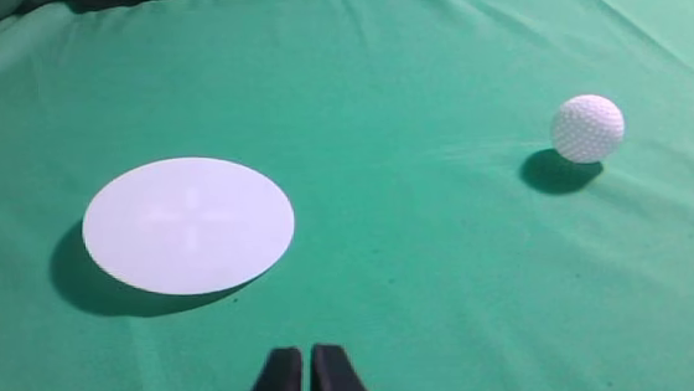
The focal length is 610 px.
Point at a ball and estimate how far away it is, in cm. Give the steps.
Position in the image: (589, 127)
Opposite edges: (588, 94), (588, 164)
Apparent span = 164 - 94 = 70 px
Real span ≈ 4.0 cm
Distance = focal length * real span / apparent span = 610 * 4.0 / 70 = 34.9 cm
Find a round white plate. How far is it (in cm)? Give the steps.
Position in the image: (188, 224)
Opposite edges: (82, 226), (294, 226)
Apparent span = 294 - 82 = 212 px
Real span ≈ 12.0 cm
Distance = focal length * real span / apparent span = 610 * 12.0 / 212 = 34.5 cm
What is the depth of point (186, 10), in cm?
63.8
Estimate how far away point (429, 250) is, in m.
0.33
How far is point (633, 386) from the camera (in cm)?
25.6
